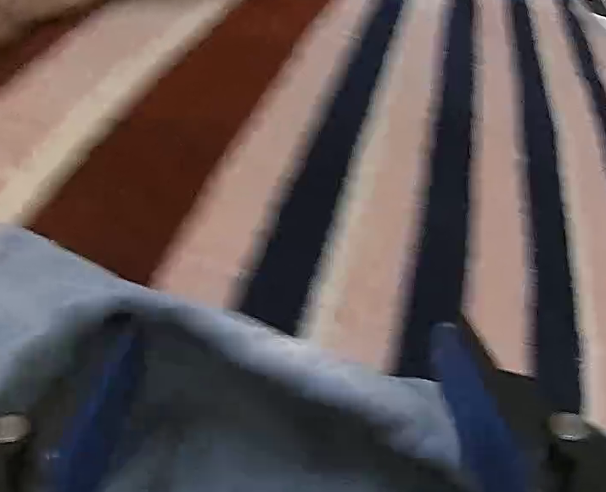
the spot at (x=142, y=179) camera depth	10.0 inches
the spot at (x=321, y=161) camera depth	11.3 inches
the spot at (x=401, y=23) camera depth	16.7 inches
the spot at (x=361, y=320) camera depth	8.8 inches
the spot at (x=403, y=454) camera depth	6.3 inches
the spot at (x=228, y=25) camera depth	14.5 inches
